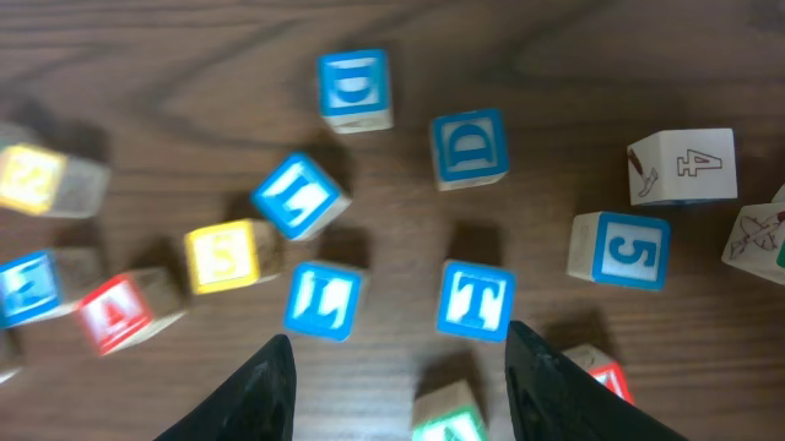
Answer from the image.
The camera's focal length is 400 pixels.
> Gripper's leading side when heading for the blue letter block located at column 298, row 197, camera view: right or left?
left
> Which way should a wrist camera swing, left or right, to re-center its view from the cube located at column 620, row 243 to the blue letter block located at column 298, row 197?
left
